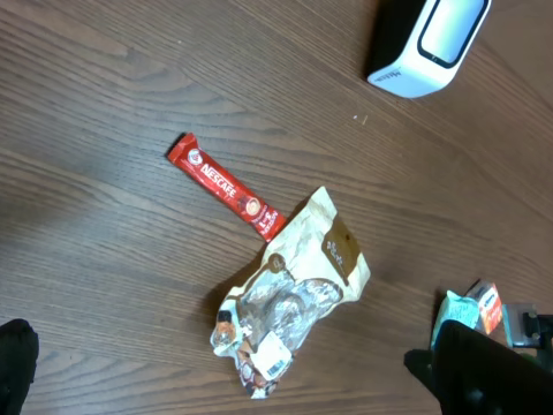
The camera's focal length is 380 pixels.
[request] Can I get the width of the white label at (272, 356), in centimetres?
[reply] 3.9 centimetres
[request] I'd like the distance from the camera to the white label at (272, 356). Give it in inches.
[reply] 16.5 inches
